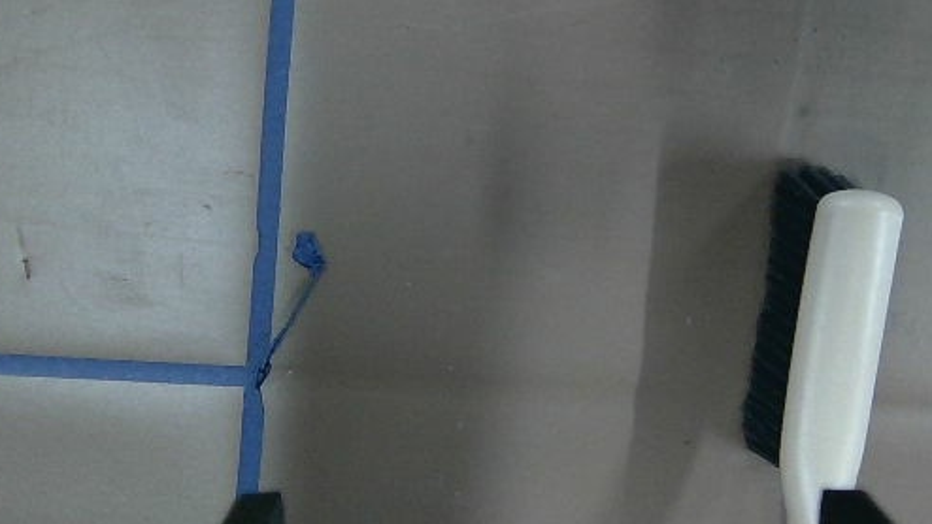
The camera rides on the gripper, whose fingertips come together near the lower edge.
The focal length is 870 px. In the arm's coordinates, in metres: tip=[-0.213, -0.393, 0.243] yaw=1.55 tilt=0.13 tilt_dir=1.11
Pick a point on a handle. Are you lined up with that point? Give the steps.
Handle: pixel (855, 230)
Spot straight below the gripper: (451, 233)
Offset right in the picture ≈ 0.167 m
Offset up in the picture ≈ 0.007 m
Picture right, in the arm's axes = (cos(yaw), sin(yaw)) = (cos(1.55), sin(1.55)) = (0.021, 1.000)
Picture up, in the arm's axes = (-sin(yaw), cos(yaw)) = (-1.000, 0.021)
Move = offset right × picture right + offset up × picture up = 0.167 × (0.021, 1.000) + 0.007 × (-1.000, 0.021) = (-0.003, 0.167) m
Goal = tip + move = (-0.213, -0.393) + (-0.003, 0.167) = (-0.216, -0.226) m
Length of the move = √((-0.003)² + 0.167²) = 0.167 m
Lined up (within 0.02 m)? 0.167 ≥ 0.02, so no
